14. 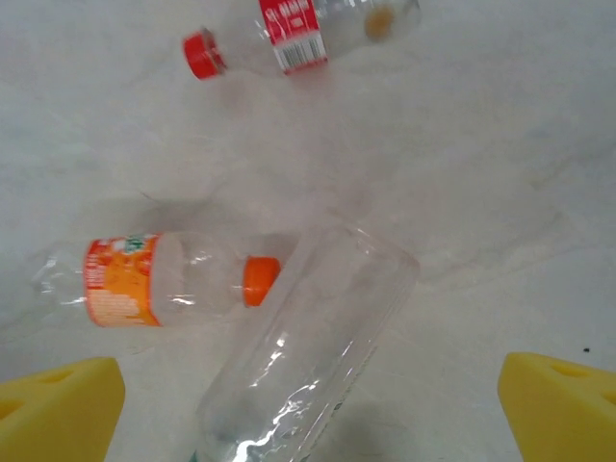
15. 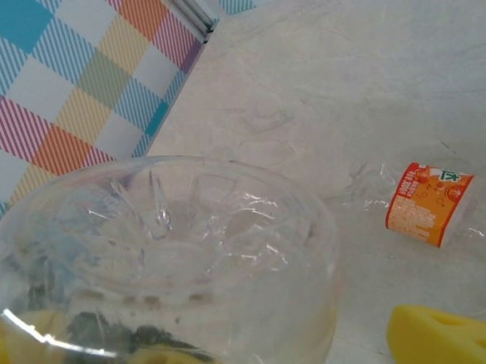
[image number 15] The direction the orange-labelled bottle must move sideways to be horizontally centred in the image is left.
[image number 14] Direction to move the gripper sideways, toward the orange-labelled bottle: left.
